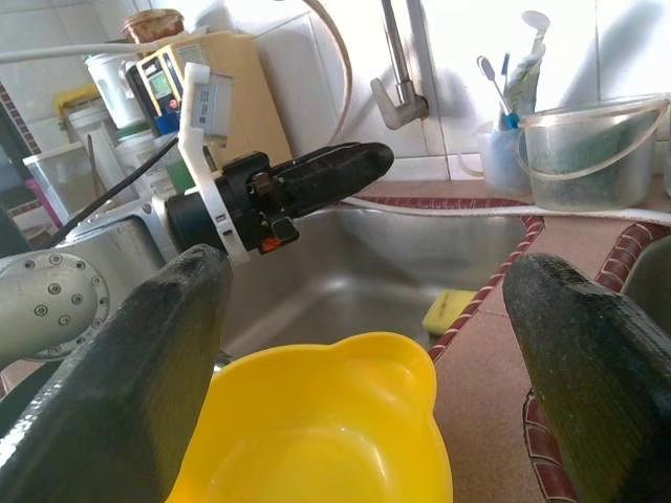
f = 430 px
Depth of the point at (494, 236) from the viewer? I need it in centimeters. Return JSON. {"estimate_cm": 47.5}
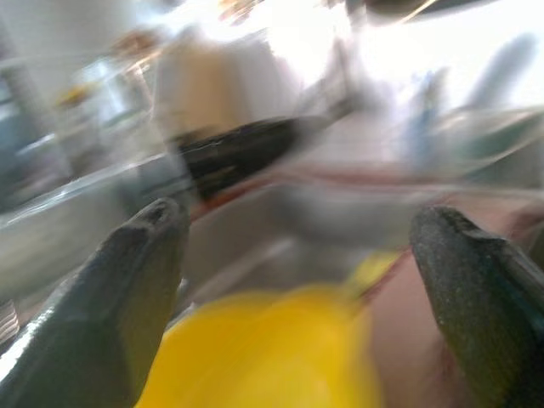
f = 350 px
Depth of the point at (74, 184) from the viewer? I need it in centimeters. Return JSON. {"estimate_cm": 18.5}
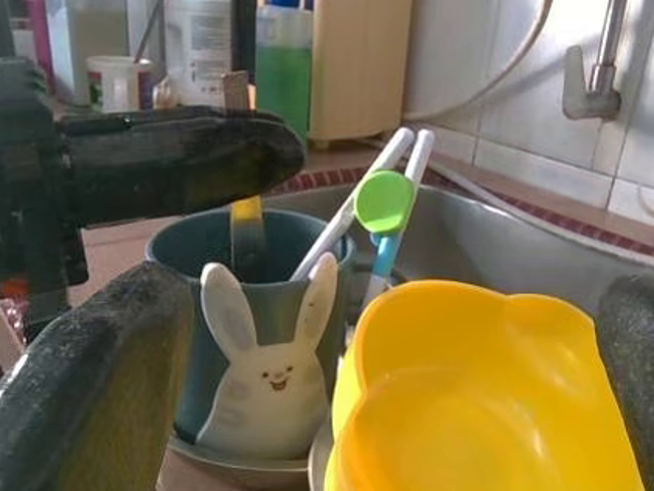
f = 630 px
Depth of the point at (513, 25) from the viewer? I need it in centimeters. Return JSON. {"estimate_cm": 70.5}
